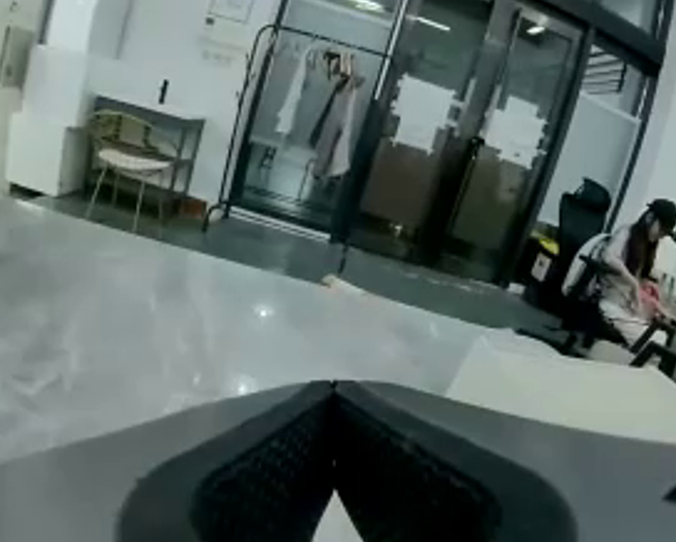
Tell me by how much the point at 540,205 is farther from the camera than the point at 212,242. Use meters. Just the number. 0.63
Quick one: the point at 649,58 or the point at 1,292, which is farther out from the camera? point at 649,58
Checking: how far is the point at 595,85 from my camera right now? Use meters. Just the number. 2.64
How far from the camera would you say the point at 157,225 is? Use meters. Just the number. 2.27
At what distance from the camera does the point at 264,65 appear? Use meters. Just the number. 2.42
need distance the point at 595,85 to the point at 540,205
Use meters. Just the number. 1.19
